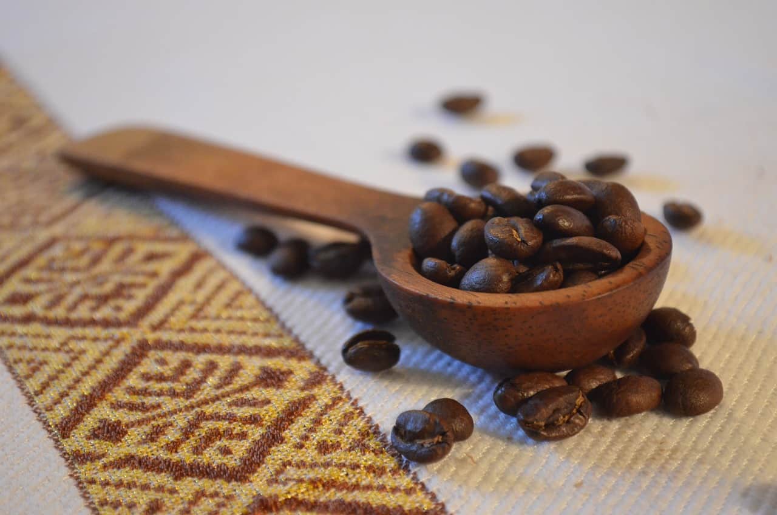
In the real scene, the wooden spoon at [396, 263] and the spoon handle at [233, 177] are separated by 5.7 cm, point to point.
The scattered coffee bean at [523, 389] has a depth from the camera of 16.0 cm.
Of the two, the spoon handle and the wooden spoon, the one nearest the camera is the wooden spoon.
